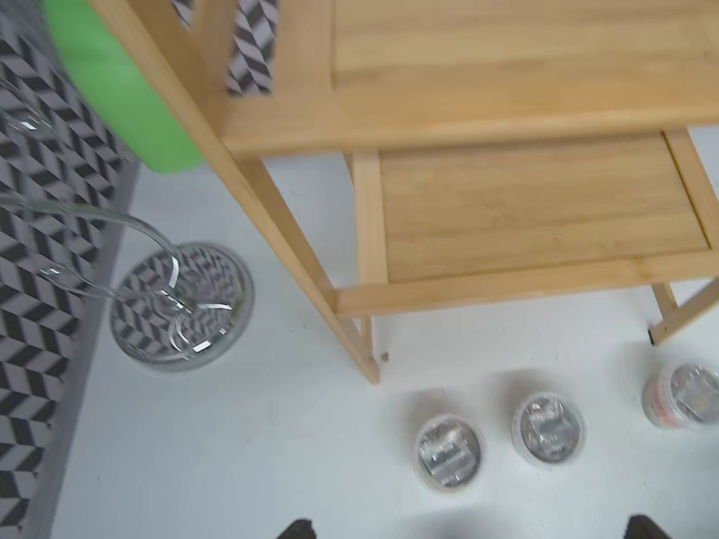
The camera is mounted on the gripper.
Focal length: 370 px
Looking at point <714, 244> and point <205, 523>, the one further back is point <205, 523>.
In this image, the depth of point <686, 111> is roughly 13.0 cm.
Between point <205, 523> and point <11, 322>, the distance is 27.4 cm.
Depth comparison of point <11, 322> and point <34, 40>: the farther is point <34, 40>.
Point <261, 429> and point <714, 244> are 45.9 cm apart.
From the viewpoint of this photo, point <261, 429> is 41.9 cm away.
